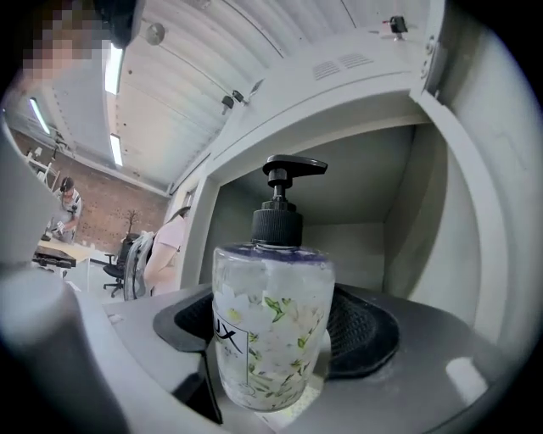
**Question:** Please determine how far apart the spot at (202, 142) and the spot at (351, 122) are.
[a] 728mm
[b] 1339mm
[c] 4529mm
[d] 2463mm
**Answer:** [d]

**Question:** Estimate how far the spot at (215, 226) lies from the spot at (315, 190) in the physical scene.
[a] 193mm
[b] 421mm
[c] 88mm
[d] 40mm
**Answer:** [a]

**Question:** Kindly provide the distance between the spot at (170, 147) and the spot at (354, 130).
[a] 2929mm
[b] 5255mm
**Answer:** [a]

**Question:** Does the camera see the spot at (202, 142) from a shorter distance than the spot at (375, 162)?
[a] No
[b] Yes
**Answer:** [a]

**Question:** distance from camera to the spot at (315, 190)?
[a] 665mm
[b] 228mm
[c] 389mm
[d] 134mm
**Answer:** [b]

